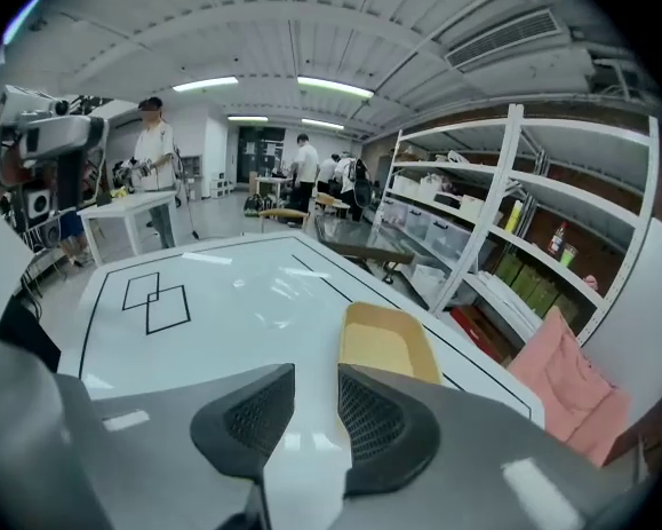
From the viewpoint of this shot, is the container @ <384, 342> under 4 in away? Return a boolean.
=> false
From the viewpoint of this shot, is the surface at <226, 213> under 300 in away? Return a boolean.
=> true
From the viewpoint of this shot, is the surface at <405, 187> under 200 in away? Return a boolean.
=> true
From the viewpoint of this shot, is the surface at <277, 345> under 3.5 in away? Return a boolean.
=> false
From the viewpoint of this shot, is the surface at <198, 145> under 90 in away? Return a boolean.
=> false
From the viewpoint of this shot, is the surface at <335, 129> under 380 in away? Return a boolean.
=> true
